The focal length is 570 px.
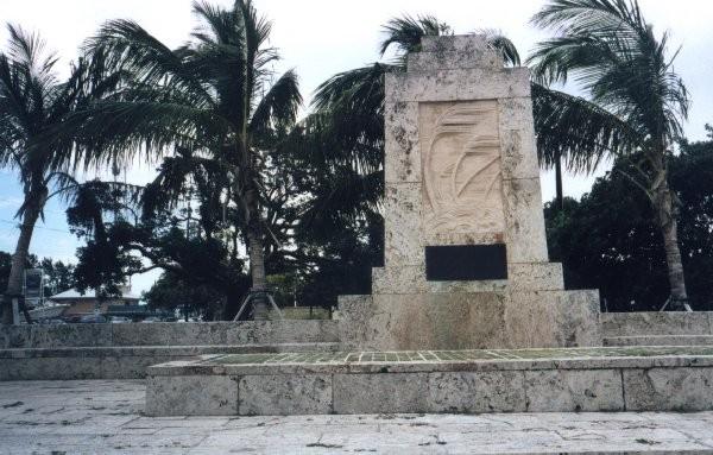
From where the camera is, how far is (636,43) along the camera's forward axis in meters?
12.4

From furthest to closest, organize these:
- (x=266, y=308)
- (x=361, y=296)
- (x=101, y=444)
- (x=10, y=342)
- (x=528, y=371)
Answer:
(x=266, y=308) → (x=10, y=342) → (x=361, y=296) → (x=528, y=371) → (x=101, y=444)

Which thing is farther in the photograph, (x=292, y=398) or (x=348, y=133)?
(x=348, y=133)

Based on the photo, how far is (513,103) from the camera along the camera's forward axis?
880 centimetres

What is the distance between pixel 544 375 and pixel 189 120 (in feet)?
28.7

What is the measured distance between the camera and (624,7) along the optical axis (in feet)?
40.2

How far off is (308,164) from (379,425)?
1206cm

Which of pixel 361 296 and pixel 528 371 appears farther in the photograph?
pixel 361 296

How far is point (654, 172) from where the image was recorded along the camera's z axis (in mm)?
12828

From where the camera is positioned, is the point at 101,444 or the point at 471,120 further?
the point at 471,120

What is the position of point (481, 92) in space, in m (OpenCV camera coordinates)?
(1.94, -2.10, 8.85)

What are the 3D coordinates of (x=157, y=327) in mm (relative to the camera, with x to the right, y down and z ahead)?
(-3632, 1822, 10445)

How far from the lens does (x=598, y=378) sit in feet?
18.1

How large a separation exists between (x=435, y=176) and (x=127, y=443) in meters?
5.73

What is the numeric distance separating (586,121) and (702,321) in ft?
15.9

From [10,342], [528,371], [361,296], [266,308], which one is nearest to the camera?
[528,371]

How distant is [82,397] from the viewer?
7289mm

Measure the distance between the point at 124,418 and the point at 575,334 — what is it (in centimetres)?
574

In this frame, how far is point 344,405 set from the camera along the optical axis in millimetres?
5621

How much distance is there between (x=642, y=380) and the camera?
5477mm

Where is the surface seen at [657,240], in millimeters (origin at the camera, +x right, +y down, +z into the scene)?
(12623, 548, 23984)

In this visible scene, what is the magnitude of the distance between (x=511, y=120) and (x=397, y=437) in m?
5.70

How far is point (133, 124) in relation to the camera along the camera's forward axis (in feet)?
36.4
